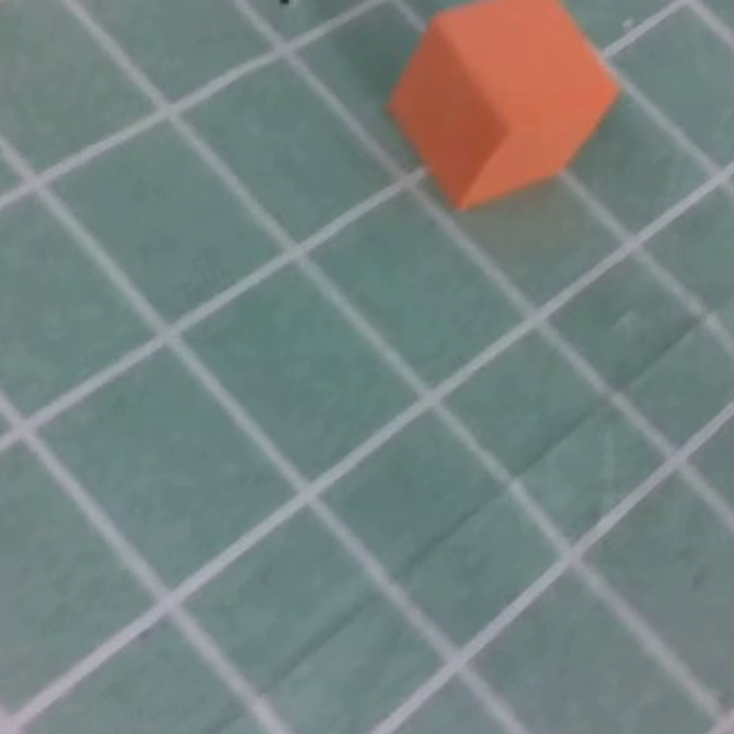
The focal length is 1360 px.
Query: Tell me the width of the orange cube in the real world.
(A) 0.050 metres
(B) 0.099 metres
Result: A
